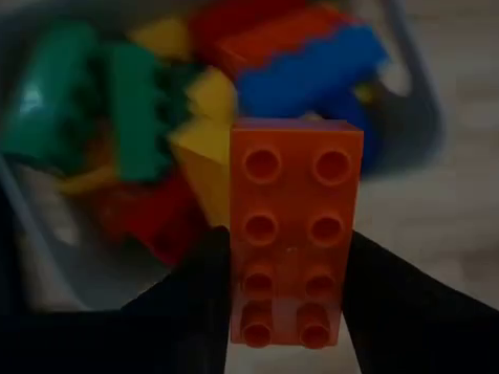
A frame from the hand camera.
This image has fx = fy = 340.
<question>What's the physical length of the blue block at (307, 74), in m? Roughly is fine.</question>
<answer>0.06 meters.</answer>
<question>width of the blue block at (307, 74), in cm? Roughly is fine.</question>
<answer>2 centimeters.</answer>
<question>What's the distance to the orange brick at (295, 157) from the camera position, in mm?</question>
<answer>79 millimeters.</answer>
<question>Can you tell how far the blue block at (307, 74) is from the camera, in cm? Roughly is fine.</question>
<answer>13 centimeters.</answer>
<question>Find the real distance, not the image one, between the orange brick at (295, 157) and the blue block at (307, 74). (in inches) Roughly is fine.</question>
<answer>3 inches.</answer>
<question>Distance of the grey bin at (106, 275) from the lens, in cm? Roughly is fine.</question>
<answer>16 centimeters.</answer>
